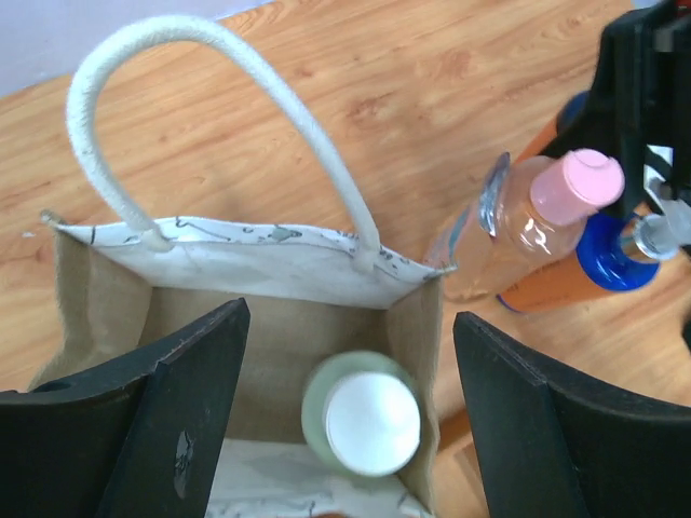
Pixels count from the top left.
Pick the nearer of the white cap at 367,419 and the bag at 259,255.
the white cap

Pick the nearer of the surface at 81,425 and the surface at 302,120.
the surface at 81,425

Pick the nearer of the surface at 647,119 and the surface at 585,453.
the surface at 585,453

